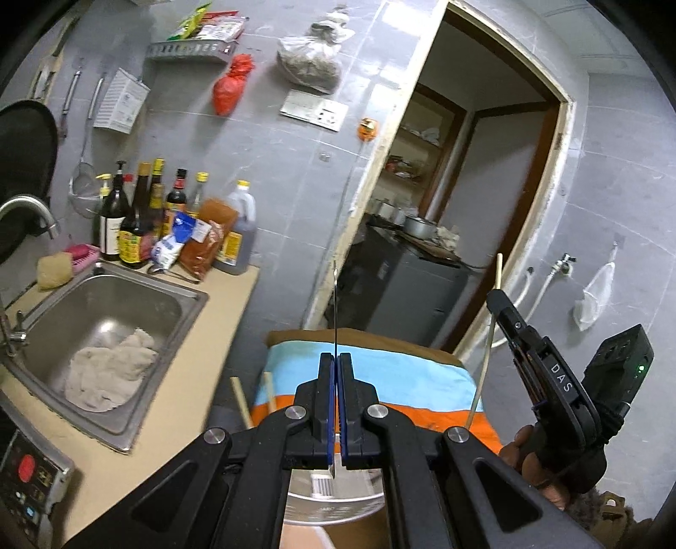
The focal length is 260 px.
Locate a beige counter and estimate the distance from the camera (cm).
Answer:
(185, 379), 34.7 cm

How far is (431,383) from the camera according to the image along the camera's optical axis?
549 mm

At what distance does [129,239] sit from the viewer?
475 mm

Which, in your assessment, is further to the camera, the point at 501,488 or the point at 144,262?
the point at 144,262

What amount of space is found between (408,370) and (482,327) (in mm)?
665

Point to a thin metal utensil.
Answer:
[335,304]

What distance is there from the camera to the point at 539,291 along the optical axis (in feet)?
2.77

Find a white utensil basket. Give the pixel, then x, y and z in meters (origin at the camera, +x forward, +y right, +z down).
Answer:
[329,506], at (0.185, -0.004, 0.200)

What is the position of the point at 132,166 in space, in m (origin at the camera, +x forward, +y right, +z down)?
(0.565, -0.640, -0.405)

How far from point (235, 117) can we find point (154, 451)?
77.7 centimetres

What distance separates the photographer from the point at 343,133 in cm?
62.7

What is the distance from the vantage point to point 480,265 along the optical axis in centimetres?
130.1

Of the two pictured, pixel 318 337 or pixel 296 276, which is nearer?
pixel 318 337

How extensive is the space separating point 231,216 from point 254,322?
1.322 ft

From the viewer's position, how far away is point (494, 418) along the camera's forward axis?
0.89 metres

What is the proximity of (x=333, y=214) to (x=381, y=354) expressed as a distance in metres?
0.42

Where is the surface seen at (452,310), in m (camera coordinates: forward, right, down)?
(1.435, 0.705, 0.097)

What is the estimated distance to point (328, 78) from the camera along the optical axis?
496 millimetres

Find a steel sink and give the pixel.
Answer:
(96, 320)

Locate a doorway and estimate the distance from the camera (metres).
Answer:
(456,211), 1.653 metres

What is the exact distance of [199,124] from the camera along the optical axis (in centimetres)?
55.8

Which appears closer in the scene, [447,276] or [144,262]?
[144,262]
